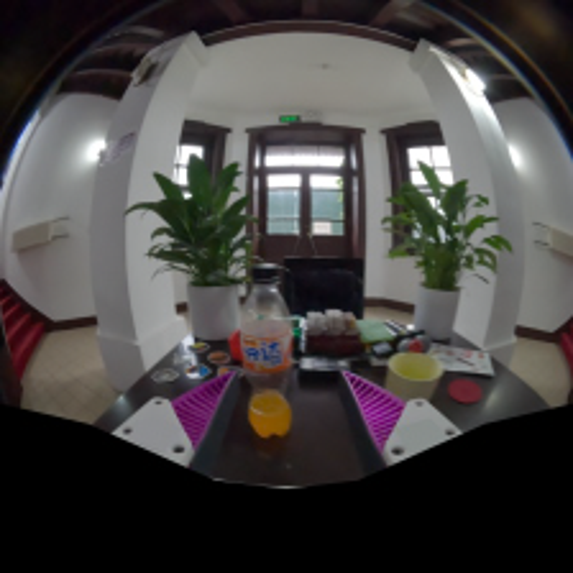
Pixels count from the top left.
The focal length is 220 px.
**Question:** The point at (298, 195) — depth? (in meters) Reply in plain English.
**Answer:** Roughly 3.98m from the viewpoint.

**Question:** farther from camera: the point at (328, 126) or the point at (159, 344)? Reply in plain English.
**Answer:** The more distant is the point at (328, 126).

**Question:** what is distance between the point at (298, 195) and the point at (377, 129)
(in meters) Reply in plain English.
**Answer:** I'd say 2.19m.

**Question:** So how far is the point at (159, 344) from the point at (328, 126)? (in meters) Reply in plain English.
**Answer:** It's about 4.23m.

